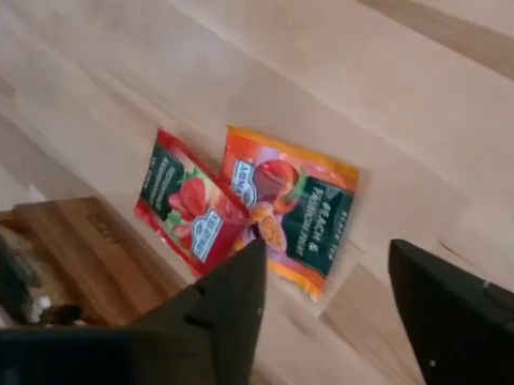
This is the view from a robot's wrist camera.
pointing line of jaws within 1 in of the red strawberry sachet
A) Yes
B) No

B

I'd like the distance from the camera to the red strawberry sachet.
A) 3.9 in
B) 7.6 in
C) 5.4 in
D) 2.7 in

B

